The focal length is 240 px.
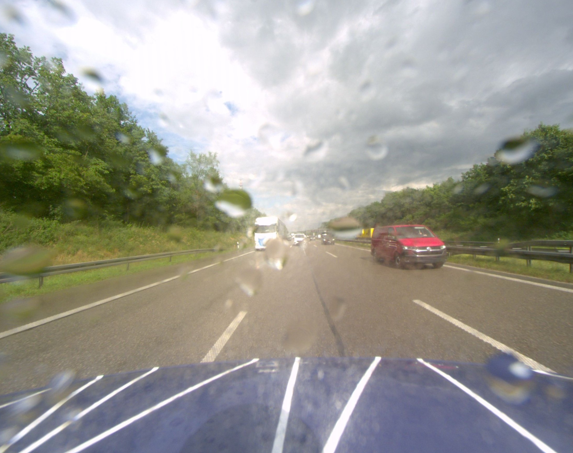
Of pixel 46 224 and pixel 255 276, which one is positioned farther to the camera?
pixel 46 224

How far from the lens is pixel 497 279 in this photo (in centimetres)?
739

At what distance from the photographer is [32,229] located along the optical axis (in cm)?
1315

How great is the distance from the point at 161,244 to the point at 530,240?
4562 cm

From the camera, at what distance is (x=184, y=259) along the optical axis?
63.4 ft

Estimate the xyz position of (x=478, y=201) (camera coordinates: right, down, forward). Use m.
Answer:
(46.17, -5.93, 54.73)

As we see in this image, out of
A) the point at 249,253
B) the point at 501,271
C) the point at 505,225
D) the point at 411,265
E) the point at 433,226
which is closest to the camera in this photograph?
the point at 501,271

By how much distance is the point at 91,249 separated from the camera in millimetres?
14855

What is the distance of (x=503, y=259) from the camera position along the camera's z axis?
8.71 metres

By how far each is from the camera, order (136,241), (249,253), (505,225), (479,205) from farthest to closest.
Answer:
(479,205)
(505,225)
(249,253)
(136,241)

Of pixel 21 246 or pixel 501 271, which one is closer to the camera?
pixel 501 271

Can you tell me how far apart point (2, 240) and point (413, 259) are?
60.4 feet

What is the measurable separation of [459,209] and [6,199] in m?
69.3

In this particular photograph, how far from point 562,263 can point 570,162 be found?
34.8 metres

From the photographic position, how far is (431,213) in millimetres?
66672

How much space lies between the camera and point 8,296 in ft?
25.1

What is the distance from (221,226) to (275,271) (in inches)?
1737

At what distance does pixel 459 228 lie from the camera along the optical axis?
4943 centimetres

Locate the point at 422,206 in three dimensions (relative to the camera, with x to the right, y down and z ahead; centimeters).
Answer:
(4237, -623, 7192)

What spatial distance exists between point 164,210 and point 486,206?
57.6 meters

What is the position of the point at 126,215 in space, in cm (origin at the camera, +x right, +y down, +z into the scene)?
(-1487, -96, 2315)

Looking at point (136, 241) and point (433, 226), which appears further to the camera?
point (433, 226)

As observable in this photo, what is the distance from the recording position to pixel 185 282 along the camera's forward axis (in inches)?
371
